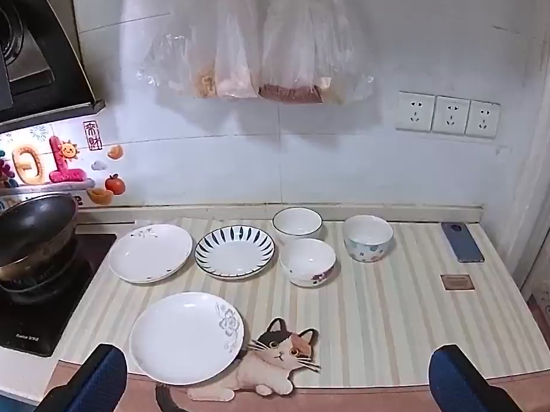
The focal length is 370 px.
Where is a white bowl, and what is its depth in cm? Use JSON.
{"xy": [308, 261], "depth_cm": 76.0}
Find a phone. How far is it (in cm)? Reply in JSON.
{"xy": [462, 242], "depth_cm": 83.0}
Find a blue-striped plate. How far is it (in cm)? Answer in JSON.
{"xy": [232, 250], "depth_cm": 83.3}
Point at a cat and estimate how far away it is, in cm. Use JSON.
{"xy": [265, 368], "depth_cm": 58.7}
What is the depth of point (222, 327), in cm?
65.2
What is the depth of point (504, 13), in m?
0.56
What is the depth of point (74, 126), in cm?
77.1
